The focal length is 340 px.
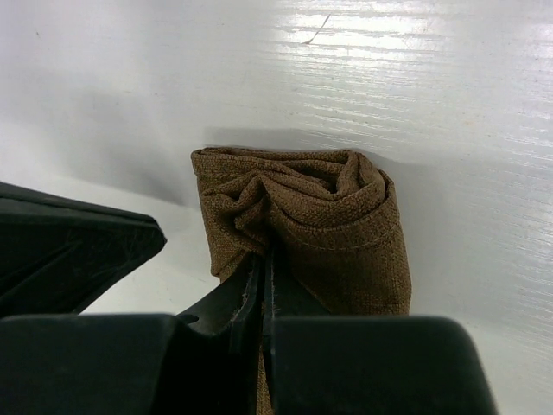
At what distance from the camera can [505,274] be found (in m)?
0.116

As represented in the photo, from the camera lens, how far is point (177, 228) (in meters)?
0.184

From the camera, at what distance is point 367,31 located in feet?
0.351

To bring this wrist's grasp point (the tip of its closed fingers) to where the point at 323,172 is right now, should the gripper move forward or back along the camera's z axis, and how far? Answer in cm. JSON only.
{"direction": "back", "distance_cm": 2.6}

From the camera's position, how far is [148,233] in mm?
149

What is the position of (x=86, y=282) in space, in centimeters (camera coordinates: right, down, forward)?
(-7.7, 2.9, 13.6)

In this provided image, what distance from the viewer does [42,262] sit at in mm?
122

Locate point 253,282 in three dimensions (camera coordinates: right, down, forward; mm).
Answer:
(-7, 21, 101)

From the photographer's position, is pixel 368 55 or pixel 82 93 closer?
pixel 368 55

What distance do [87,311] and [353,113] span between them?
263mm

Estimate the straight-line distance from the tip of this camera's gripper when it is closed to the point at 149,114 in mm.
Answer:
87

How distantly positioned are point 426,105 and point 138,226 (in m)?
0.120

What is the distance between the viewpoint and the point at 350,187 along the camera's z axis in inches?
4.43

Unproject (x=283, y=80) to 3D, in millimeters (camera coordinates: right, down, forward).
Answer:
(2, -48, 126)

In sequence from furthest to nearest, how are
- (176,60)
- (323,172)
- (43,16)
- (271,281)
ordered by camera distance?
(43,16)
(176,60)
(323,172)
(271,281)

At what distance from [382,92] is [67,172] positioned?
0.637 feet

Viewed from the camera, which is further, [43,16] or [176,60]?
[43,16]

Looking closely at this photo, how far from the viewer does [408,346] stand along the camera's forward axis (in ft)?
0.104

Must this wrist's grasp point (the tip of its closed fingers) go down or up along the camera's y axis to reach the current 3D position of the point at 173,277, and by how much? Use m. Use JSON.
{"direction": "down", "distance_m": 0.021}

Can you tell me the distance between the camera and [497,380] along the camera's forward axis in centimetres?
13.2

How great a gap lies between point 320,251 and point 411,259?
0.038 meters

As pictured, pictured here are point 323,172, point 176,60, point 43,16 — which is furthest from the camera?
point 43,16

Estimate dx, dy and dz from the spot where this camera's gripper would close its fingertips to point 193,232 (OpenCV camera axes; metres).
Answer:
(-0.039, -0.008, 0.030)

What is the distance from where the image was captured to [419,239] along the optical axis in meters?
0.125

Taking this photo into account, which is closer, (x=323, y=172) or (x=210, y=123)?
(x=323, y=172)

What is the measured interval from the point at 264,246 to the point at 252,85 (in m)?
0.063

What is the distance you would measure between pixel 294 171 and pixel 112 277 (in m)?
0.089
